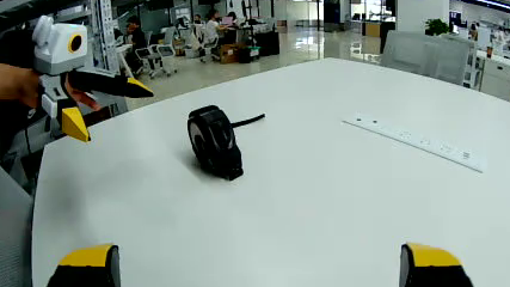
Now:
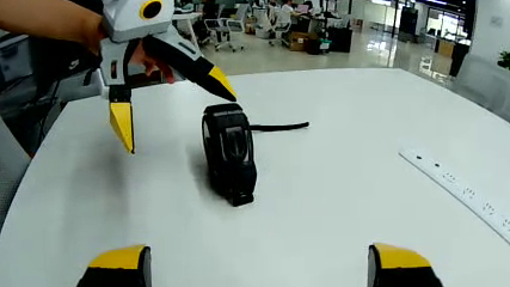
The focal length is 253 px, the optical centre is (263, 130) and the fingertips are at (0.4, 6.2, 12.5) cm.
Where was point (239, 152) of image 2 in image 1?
[227, 138]
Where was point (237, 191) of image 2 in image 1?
[230, 169]
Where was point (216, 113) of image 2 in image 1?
[201, 113]
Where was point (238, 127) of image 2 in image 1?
[219, 121]
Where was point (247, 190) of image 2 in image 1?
[237, 166]
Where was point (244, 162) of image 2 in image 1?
[229, 146]
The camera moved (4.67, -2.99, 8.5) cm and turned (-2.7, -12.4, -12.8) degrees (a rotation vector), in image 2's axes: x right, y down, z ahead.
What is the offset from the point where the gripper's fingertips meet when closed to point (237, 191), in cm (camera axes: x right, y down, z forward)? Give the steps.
Same point in image 1: (230, 169)
Lens distortion: small
With the camera's turn undone = (230, 169) rotated by (2.7, 12.4, 12.8) degrees = (278, 155)
Disparity in x = 278 - 237 = 41 px
Pixels from centre = 278 - 263 = 15 px
Depth = (focal length * move right - pixels from centre * move ahead) / disparity = (253 * 4.67 - 15 * 8.5) / 41 = (1181.51 - 127.5) / 41 = 1054.01 / 41 = 25.7 cm
Right of the camera ~ -2.7 cm
Down from the camera ~ 6.4 cm
Offset = (right, down, depth) - fingertips = (-2.7, 6.4, 25.7) - (0.4, 6.2, 12.5) = (-3.1, 0.2, 13.2) cm
Between the fingers? no
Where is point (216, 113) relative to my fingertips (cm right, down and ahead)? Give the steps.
Same point in image 1: (201, 113)
Lens distortion: small
With the camera's turn undone = (201, 113) rotated by (2.7, 12.4, 12.8) degrees = (263, 95)
Disparity in x = 263 - 216 = 47 px
Pixels from centre = 263 - 263 = 0 px
Depth = (focal length * move right - pixels from centre * move ahead) / disparity = (253 * 4.67 - 0 * 8.5) / 47 = (1181.51 - 0) / 47 = 1181.51 / 47 = 25.1 cm
Right of the camera = (x - centre x) * depth / focal length = (216 - 263) * 25.1 / 253 = -4.7 cm
Down from the camera = (y - centre y) * depth / focal length = (113 - 130) * 25.1 / 253 = -1.7 cm
Offset = (right, down, depth) - fingertips = (-4.7, -1.7, 25.1) - (0.4, 6.2, 12.5) = (-5.1, -7.9, 12.6) cm
Between the fingers? no
